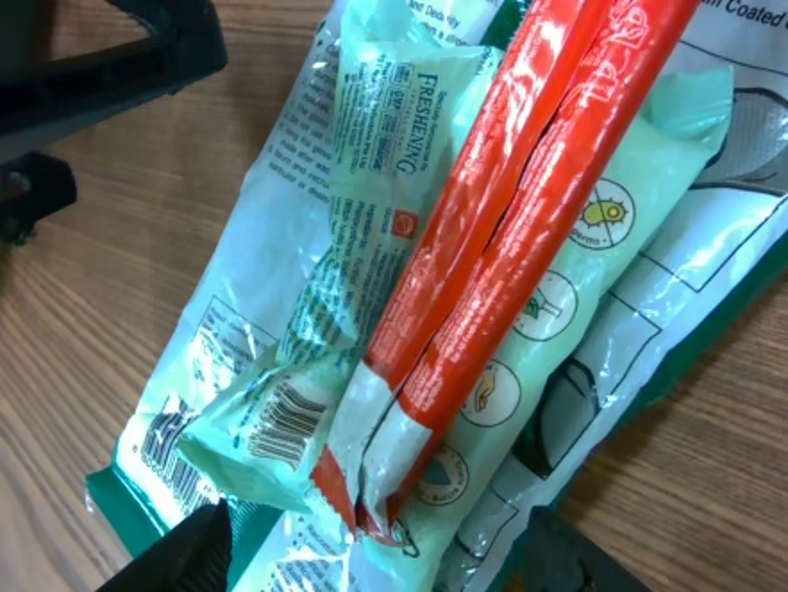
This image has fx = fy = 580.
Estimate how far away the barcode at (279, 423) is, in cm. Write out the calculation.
Physical size ≈ 1.2 cm
Endpoints: (262, 415), (308, 438)
Apparent size = √((308 − 262)² + (438 − 415)²) = 51 px
Distance = focal length × physical size / apparent size = 580 × 1.2 / 51 = 13.6 cm
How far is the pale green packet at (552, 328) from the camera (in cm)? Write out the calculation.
Physical size ≈ 11.5 cm
Endpoints: (395, 582), (713, 70)
Apparent size = √((713 − 395)² + (582 − 70)²) = 603 px
Distance = focal length × physical size / apparent size = 580 × 11.5 / 603 = 11.1 cm
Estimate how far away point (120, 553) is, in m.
0.24
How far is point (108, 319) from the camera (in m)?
0.25
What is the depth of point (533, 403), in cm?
10.8
